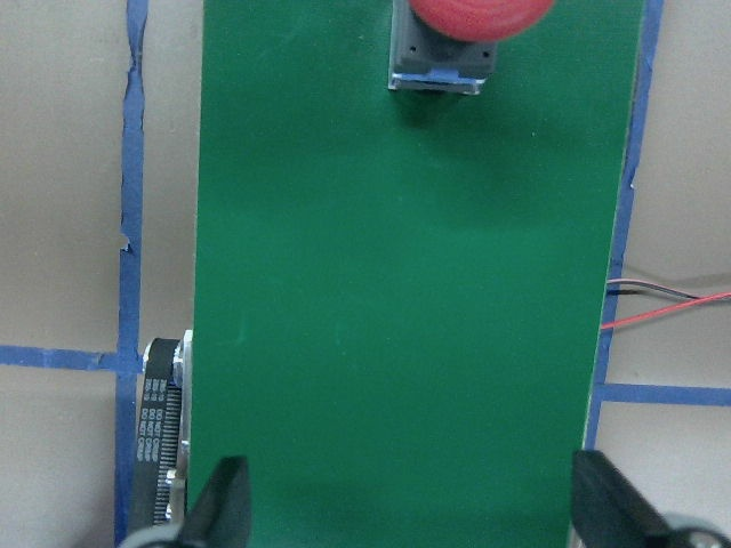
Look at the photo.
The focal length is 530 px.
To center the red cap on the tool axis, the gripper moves 1.3 cm to the right and 12.5 cm up.
